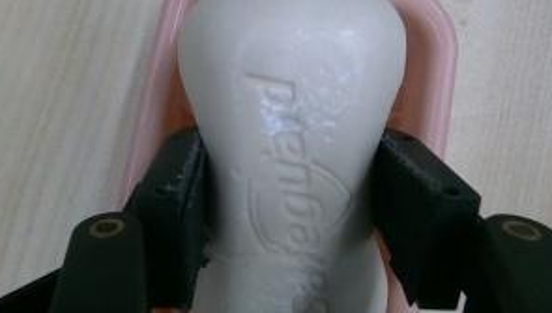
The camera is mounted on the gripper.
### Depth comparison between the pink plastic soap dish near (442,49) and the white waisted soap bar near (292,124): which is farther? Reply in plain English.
Between the white waisted soap bar near (292,124) and the pink plastic soap dish near (442,49), the one that lies farther from the camera is the pink plastic soap dish.

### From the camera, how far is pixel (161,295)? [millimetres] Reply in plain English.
From the viewpoint of this photo, pixel (161,295) is 74 millimetres away.

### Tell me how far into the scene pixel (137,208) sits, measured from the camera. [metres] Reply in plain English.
Looking through the camera, pixel (137,208) is about 0.070 metres away.

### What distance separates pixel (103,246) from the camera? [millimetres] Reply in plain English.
The distance between the lens and pixel (103,246) is 63 millimetres.

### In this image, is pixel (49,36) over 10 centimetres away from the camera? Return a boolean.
true

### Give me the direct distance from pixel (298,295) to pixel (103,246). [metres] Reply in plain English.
Going straight from pixel (298,295) to pixel (103,246) covers 0.040 metres.

